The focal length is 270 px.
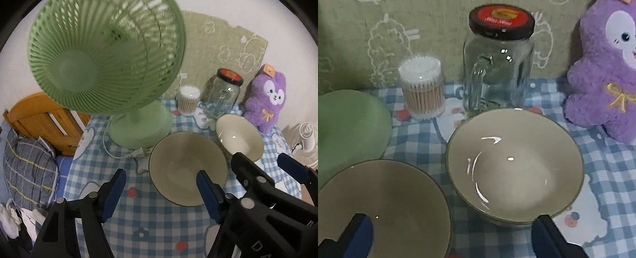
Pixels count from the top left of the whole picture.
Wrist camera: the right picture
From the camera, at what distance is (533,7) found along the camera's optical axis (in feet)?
1.080

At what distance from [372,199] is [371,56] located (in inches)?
8.91

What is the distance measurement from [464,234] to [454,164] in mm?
78

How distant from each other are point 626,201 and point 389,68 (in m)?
0.377

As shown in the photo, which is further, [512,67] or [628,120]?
[628,120]

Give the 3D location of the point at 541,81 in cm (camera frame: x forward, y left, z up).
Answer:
(41.6, -10.4, 7.8)

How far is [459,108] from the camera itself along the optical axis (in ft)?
1.228

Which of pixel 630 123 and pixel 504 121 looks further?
pixel 630 123

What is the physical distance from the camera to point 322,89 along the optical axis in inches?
15.21

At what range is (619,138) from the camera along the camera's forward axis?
33.8 cm

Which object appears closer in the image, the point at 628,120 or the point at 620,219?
the point at 620,219

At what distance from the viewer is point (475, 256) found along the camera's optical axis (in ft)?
0.783

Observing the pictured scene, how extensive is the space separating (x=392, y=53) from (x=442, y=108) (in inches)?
4.38

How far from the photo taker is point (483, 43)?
267 mm

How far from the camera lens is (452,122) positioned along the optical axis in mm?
353

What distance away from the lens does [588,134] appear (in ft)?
1.132

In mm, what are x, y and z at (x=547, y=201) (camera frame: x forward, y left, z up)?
(235, -67, -66)
